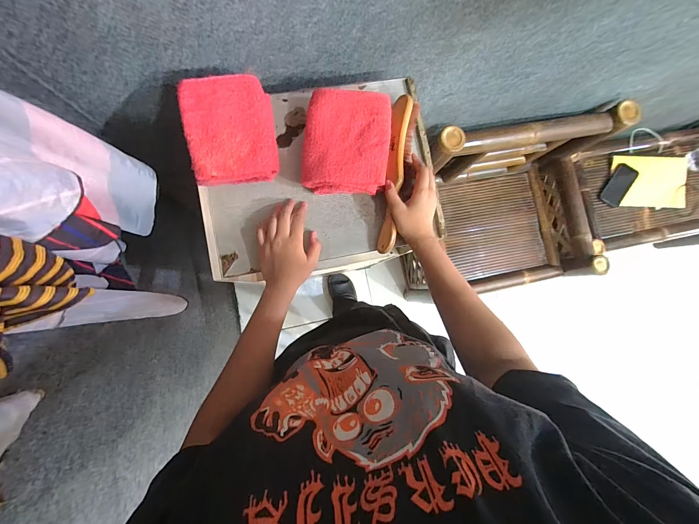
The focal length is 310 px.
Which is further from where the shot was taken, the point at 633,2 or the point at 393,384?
the point at 633,2

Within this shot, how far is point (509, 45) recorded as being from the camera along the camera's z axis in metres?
0.579

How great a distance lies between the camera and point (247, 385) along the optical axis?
428 mm

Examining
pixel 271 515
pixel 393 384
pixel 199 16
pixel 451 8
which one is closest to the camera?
pixel 271 515

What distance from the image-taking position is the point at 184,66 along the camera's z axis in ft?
1.551

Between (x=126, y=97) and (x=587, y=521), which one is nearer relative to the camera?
(x=587, y=521)

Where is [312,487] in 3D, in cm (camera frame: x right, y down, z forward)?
(-2.5, 15.1, 20.6)

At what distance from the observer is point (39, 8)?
354 mm

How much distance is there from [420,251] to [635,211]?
1.183 m

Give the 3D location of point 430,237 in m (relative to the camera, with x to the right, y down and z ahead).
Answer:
(0.126, -0.038, 0.477)

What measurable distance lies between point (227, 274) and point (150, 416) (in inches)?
14.43

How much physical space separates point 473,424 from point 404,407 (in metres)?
0.051

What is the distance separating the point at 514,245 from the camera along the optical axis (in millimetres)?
1199

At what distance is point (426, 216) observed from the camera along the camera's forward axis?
1.589ft

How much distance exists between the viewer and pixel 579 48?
2.041 ft

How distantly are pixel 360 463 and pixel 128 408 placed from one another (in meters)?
0.547

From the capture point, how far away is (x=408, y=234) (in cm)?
48.9

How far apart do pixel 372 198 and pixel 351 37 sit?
254 millimetres

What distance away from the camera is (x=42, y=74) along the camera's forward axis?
437 millimetres

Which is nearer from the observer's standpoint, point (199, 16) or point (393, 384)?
point (393, 384)

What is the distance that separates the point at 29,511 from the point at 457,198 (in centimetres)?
127.2

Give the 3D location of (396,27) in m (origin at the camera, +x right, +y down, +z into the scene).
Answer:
(0.075, -0.371, 0.487)

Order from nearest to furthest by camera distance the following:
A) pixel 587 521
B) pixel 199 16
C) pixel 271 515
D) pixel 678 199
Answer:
1. pixel 587 521
2. pixel 271 515
3. pixel 199 16
4. pixel 678 199
